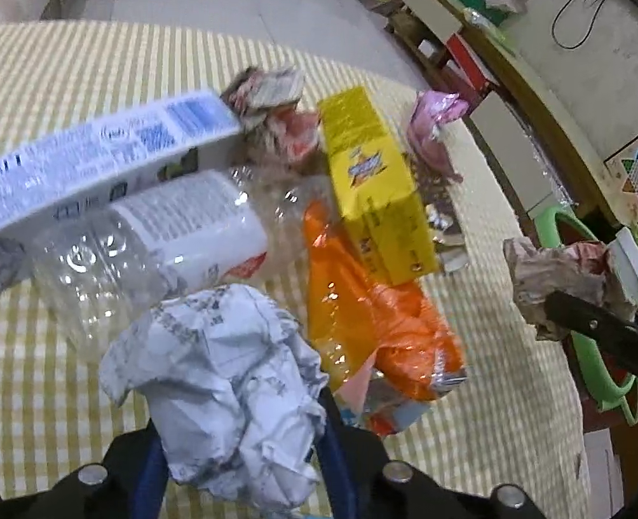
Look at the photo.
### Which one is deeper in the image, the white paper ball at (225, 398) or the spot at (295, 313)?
spot at (295, 313)

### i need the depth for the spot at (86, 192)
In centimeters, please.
14.0

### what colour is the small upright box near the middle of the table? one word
yellow

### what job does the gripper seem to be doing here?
It seems to be picking up trash from a table.

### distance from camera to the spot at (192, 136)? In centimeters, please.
17.7

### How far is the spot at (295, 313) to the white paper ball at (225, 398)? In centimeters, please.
12.3

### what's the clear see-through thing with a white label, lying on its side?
a plastic bottle

